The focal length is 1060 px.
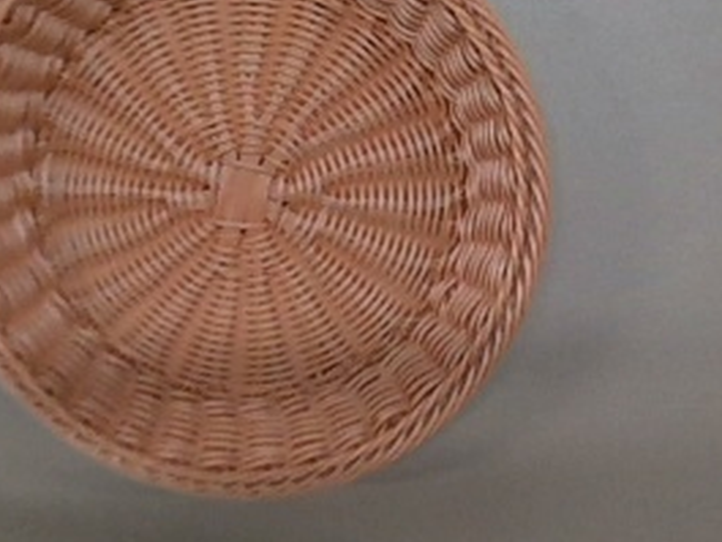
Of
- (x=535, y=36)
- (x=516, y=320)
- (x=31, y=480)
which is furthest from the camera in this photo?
(x=31, y=480)

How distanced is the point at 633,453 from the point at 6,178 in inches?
14.29

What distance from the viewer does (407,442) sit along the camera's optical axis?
52.1 centimetres

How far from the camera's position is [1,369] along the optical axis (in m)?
0.52

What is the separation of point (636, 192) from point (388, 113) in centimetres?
13.8

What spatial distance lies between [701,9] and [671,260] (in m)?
0.13

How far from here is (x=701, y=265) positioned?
22.21 inches

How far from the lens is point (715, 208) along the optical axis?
0.56 m

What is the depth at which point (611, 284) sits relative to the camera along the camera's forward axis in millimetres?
565

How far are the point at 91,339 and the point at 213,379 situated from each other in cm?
6.7

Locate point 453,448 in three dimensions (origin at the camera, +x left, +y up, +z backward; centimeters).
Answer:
(-5.1, -9.8, -57.8)

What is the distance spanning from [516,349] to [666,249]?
0.314 ft

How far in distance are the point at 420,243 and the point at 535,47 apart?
4.56 inches

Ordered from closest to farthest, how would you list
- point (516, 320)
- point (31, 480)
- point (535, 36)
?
1. point (516, 320)
2. point (535, 36)
3. point (31, 480)

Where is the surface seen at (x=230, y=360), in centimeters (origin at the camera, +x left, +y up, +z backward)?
(6.9, -4.8, -55.9)

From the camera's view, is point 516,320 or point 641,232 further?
point 641,232

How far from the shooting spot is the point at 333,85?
538 millimetres

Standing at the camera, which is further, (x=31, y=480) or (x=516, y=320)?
(x=31, y=480)

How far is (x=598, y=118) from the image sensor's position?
552mm

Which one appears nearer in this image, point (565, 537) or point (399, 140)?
point (399, 140)

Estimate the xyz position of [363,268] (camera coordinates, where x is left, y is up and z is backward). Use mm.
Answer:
(-2, 1, -552)

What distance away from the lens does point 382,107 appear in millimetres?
540

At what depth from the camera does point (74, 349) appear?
547 mm
